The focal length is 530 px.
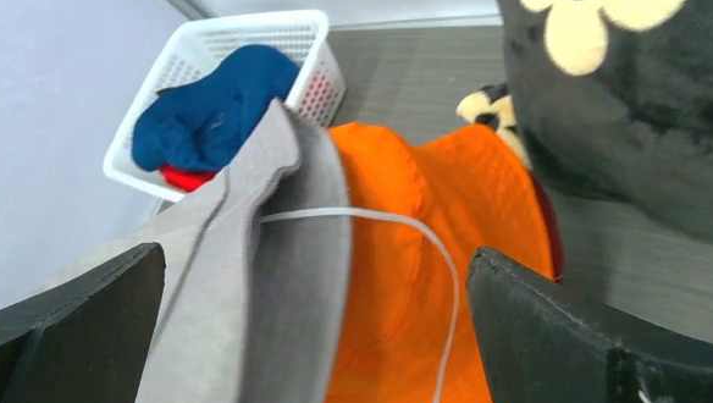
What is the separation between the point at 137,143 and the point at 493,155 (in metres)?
0.548

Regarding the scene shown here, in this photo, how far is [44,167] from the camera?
768 millimetres

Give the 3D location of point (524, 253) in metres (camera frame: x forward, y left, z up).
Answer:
(0.332, -0.103, -0.032)

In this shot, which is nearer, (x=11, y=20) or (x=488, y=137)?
(x=488, y=137)

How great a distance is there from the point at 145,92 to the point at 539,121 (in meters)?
0.604

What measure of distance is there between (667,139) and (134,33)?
2.587 feet

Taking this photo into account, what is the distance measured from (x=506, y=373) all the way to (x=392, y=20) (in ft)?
2.114

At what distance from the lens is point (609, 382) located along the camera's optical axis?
0.260ft

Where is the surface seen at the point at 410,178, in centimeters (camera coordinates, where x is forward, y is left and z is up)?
(27.1, -2.7, 1.2)

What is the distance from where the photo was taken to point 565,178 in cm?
44.5

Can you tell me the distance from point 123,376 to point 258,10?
78.9 cm

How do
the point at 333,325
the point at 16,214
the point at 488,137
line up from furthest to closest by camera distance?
the point at 16,214, the point at 488,137, the point at 333,325

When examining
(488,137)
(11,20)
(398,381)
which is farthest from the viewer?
(11,20)

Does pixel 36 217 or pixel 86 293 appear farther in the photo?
pixel 36 217

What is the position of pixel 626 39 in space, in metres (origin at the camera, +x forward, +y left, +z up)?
(0.272, -0.136, 0.082)

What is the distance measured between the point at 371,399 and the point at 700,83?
22.9 cm

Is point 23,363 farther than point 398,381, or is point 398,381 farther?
point 398,381

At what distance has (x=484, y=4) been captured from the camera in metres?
0.603

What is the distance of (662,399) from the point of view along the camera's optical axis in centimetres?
6.7

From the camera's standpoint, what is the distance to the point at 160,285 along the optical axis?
14.4 cm

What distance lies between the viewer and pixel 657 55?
265 millimetres

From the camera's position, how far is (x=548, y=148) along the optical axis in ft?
1.422

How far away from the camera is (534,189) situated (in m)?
0.349
